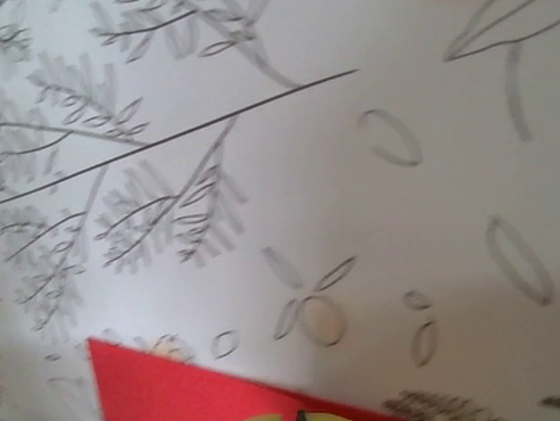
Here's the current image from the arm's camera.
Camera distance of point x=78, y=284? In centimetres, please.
13.4
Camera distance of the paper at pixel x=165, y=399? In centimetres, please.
12.1
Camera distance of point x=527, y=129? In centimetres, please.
6.5
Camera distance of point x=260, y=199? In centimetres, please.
9.2
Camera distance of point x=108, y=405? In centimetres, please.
13.8
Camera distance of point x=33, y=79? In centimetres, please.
12.6
